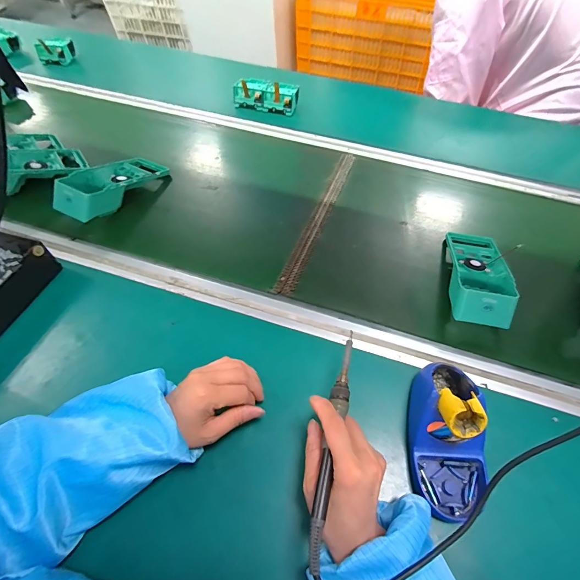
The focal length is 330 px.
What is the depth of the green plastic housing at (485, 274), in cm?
50.9
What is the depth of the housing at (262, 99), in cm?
80.8
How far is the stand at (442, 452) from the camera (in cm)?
35.5
